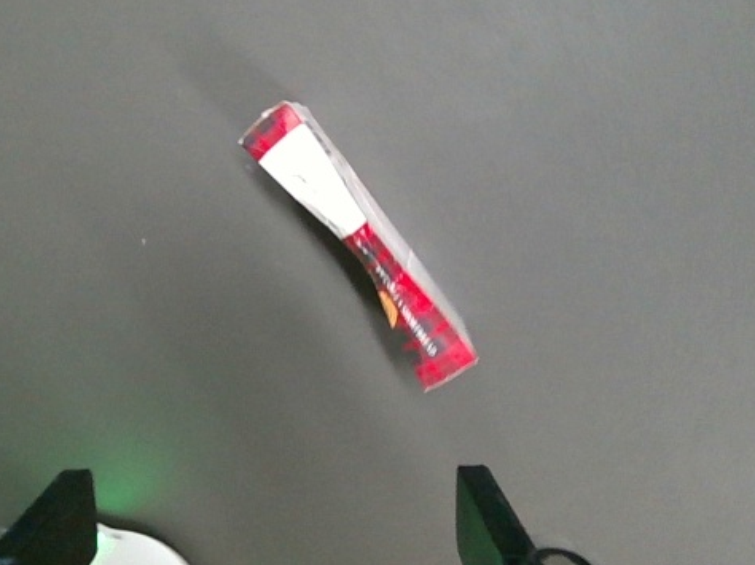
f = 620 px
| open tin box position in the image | Not in view. |
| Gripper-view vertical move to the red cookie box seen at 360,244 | Up. |
